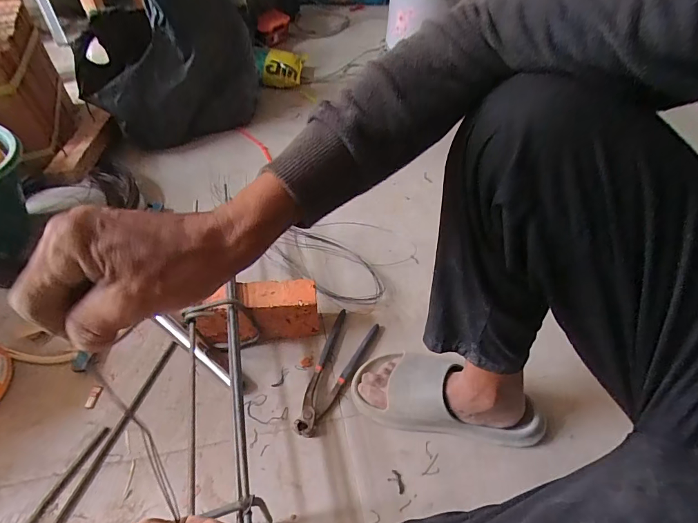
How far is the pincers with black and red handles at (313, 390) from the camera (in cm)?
62.5
